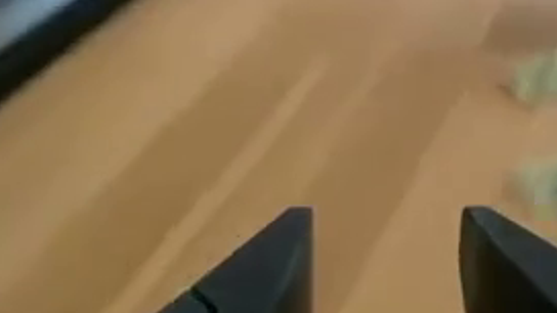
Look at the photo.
extra depth of pixel (510,17) over pixel (404,271): 14.1 cm
pixel (246,54) distance from lens: 42.0 cm
depth to pixel (531,148): 36.4 cm
